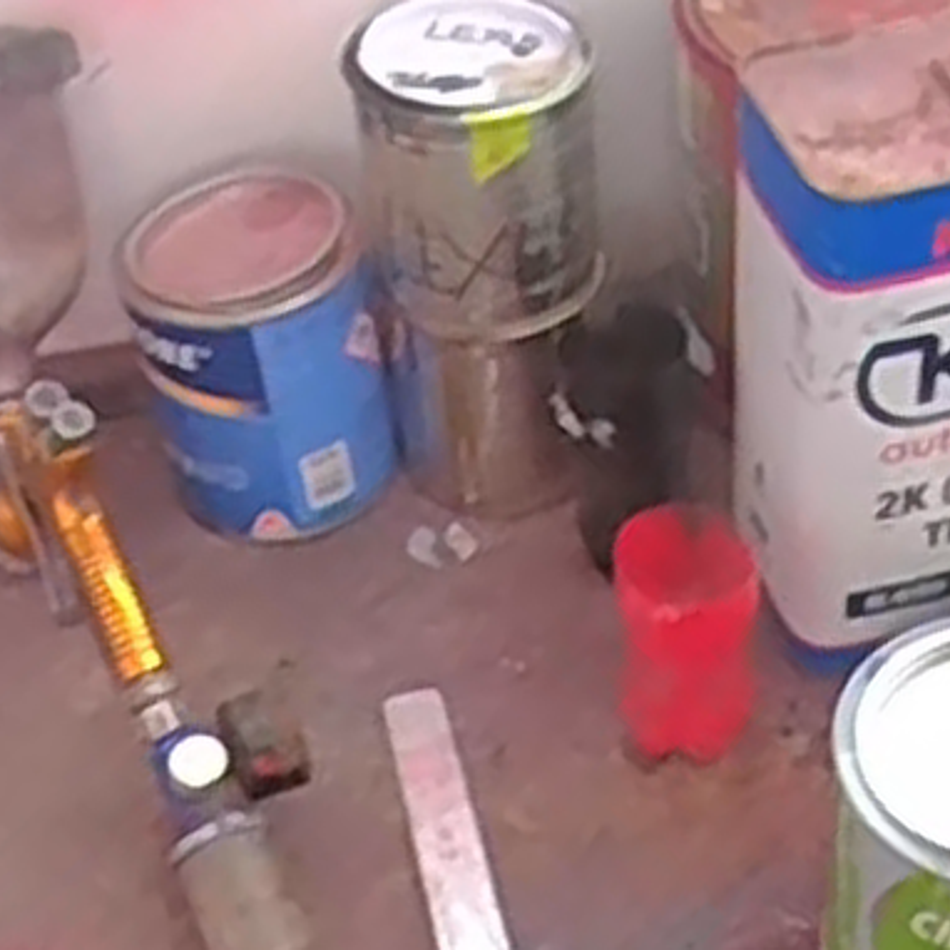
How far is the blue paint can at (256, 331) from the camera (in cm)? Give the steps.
Opposite edges: (211, 175), (307, 539)
Actual size ~ 17.2 cm
Size in the image = sqrt((307 - 211)**2 + (539 - 175)**2) = 376 px
Focal length ~ 1790 px
Distance from the camera = focal length * actual size / size in the image = 1790 * 17.2 / 376 = 81.9 cm
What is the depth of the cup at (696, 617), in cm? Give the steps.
Opposite edges: (688, 504), (688, 759)
Actual size ~ 10.3 cm
Size in the image = 759 - 504 = 255 px
Distance from the camera = focal length * actual size / size in the image = 1790 * 10.3 / 255 = 72.3 cm
